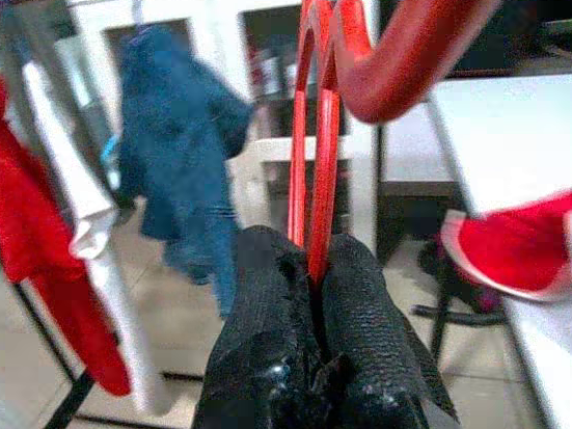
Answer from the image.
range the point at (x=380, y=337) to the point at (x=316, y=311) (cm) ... 1.5
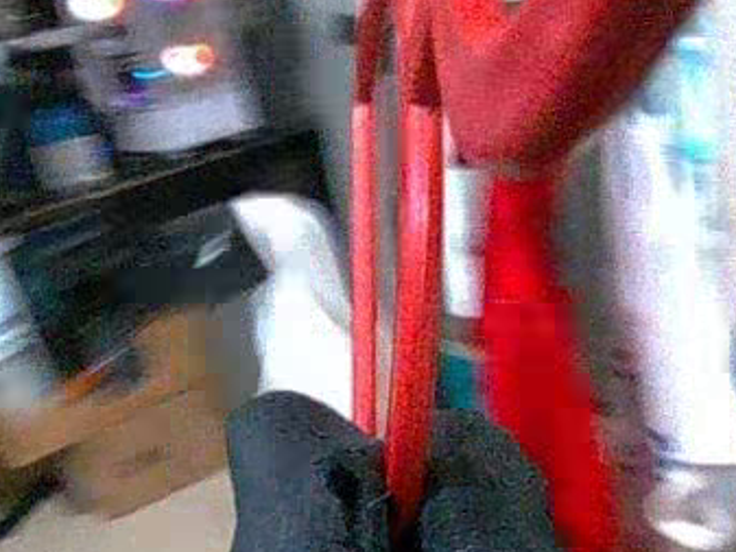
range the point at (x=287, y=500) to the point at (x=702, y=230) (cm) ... 48.5
